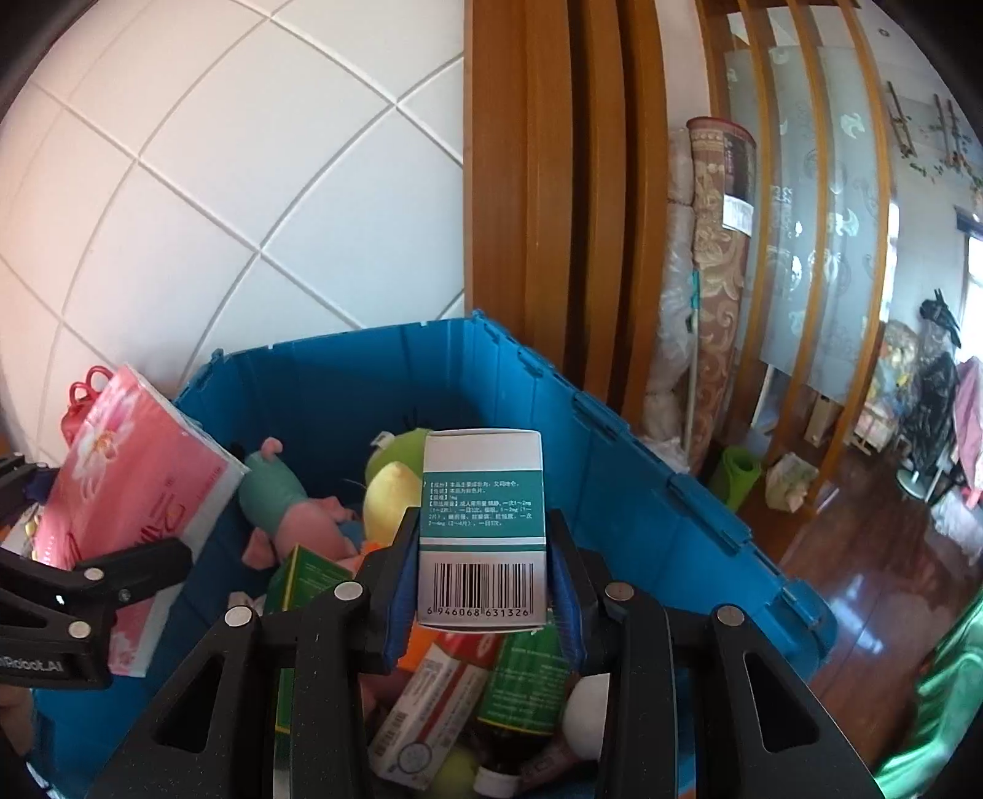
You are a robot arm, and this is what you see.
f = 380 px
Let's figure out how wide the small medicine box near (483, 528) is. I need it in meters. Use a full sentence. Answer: A grasp on the small medicine box near (483, 528) requires a jaw opening of about 0.04 meters.
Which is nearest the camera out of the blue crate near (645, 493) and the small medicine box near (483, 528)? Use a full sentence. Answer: Comparing the blue crate near (645, 493) and the small medicine box near (483, 528), the smaller distance from the camera belongs to the small medicine box.
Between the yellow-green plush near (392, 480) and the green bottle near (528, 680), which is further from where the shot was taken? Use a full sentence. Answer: Of the pair the green bottle near (528, 680) and the yellow-green plush near (392, 480), the one farther out is the yellow-green plush.
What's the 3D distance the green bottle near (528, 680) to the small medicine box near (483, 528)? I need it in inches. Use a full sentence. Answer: From the green bottle near (528, 680) to the small medicine box near (483, 528) it is 6 inches.
